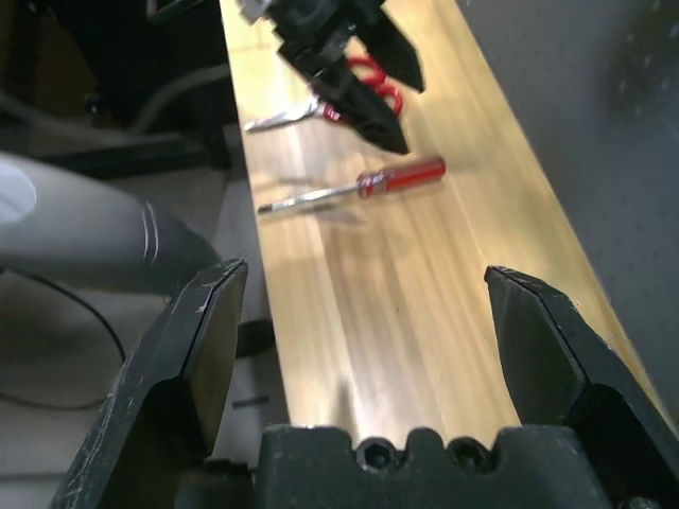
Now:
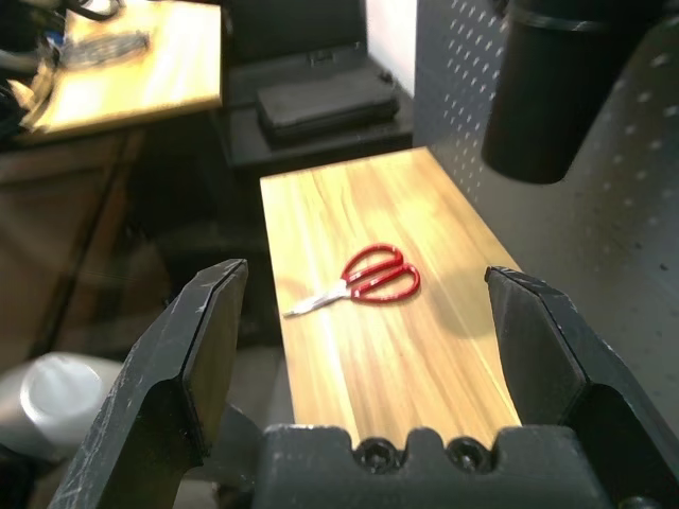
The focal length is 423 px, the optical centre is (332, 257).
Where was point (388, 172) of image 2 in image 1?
out of view
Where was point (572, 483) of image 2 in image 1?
on the gripper
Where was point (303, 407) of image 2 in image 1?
[271, 231]
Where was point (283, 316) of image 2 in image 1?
[247, 131]
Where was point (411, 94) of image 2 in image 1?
out of view
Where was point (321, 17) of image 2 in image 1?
out of view
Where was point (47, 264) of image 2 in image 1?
out of view
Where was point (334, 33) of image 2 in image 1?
out of view
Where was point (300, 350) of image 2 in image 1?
[267, 171]
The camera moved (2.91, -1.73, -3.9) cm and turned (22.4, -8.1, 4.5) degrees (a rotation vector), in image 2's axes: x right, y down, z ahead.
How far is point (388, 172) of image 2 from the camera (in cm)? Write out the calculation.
Same point in image 1: out of view, so can't triangulate
Depth: about 68.8 cm
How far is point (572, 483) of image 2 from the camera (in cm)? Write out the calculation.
Same point in image 1: it moves with the camera, so can't triangulate
Depth: about 5.3 cm
